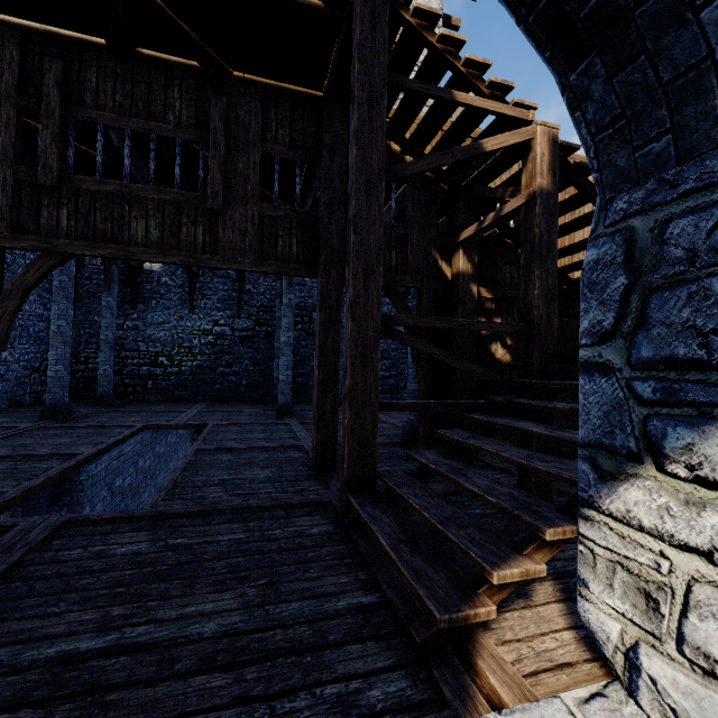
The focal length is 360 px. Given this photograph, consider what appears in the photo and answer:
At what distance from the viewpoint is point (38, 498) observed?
522 centimetres

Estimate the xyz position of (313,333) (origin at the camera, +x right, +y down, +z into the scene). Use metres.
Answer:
(-2.23, -1.24, 17.59)

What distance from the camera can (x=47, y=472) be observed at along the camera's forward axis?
4.95 meters

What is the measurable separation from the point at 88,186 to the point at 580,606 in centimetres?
673

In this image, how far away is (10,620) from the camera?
217 cm

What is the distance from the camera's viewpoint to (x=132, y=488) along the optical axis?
805 centimetres

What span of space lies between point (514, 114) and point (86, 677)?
20.1ft

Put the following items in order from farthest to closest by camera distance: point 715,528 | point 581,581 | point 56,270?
point 56,270
point 581,581
point 715,528

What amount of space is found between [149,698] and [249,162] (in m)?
5.93

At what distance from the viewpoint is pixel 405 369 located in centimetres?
1836

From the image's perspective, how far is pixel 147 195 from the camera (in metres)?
5.03

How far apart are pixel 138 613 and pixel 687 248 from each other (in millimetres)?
3555

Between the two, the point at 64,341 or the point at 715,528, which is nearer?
the point at 715,528

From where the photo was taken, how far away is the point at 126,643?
2023 millimetres

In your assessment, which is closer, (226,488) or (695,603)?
(695,603)

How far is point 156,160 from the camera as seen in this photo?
7.80 m

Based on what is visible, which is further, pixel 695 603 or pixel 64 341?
pixel 64 341

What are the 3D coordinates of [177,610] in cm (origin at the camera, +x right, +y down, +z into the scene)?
(-116, 161, 230)

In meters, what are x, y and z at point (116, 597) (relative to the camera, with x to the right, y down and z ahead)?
(-1.64, 1.61, 2.42)

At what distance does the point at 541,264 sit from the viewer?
14.3 feet

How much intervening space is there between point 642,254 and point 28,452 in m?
8.37

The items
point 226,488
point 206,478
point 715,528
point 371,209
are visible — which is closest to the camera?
point 715,528

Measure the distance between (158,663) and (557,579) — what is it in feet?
8.95
